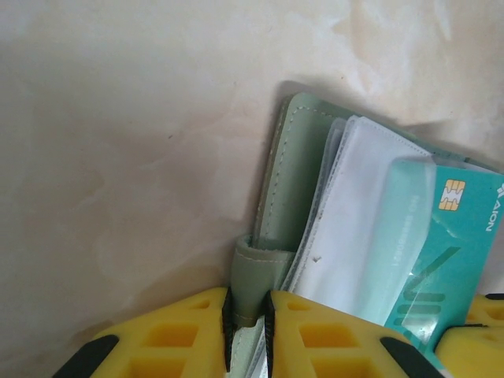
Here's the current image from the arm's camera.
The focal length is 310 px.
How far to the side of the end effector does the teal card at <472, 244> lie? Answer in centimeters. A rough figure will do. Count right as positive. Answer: +8
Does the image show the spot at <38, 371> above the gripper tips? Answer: no
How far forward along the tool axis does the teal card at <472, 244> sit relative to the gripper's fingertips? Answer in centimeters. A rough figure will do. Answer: 3
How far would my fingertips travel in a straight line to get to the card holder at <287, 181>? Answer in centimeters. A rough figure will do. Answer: 4
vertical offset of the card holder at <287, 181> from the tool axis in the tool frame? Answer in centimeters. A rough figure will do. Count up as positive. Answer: +4
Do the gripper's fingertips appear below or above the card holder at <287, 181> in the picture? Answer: below
